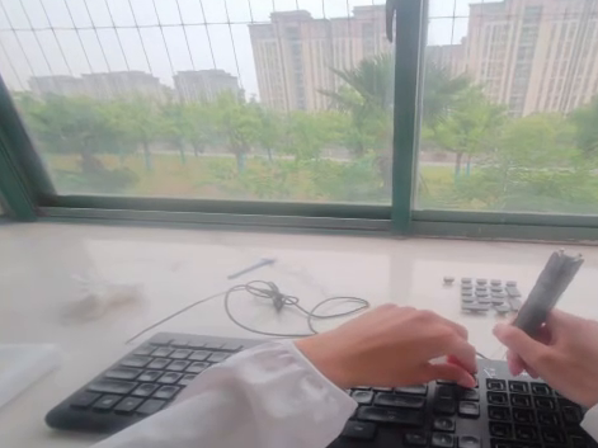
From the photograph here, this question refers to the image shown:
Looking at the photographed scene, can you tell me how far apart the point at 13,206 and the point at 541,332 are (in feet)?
4.15

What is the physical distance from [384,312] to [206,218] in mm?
826

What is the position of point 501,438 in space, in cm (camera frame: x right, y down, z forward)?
(14.2, 20.0, 22.3)

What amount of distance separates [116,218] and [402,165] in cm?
75.5

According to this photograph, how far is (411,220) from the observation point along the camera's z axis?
839 mm

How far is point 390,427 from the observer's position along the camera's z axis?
0.25 meters

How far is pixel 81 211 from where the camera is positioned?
117.9 cm

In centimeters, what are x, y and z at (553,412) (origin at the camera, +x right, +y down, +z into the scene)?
(19.5, 19.0, 23.9)

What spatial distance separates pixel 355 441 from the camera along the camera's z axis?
246mm

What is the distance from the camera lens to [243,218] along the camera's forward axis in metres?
1.02

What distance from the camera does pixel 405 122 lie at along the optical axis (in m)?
0.77

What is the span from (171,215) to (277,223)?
276 mm

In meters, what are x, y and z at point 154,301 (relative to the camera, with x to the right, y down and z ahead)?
(-0.189, 0.141, 0.574)

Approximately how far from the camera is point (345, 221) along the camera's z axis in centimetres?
91.0

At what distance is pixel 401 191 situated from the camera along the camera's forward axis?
2.712 ft

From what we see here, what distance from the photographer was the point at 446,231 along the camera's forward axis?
828 millimetres
